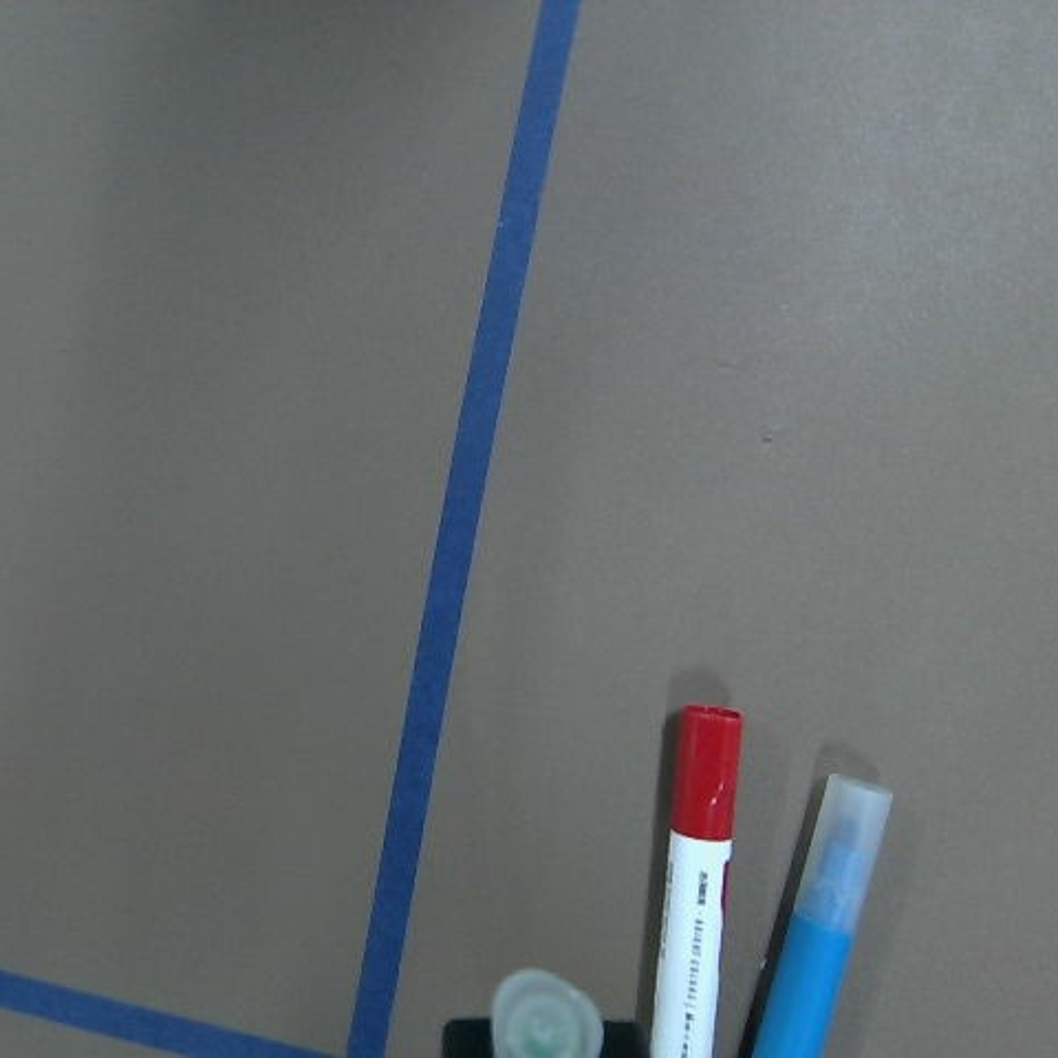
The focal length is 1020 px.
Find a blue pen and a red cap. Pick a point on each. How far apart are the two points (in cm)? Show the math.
Blue pen: pixel (854, 814), depth ~ 24.9 cm
Red cap: pixel (710, 728), depth ~ 25.1 cm
Difference in the image plane ~ 4.0 cm
Depth difference = 25.1 - 24.9 = 0.2 cm
Distance = sqrt(difference in the image plane**2 + depth difference**2) = sqrt(4.0**2 + 0.2**2) = 4.0 cm
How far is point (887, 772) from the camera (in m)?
0.258
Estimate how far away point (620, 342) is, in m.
0.267
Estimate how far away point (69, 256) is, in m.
0.282
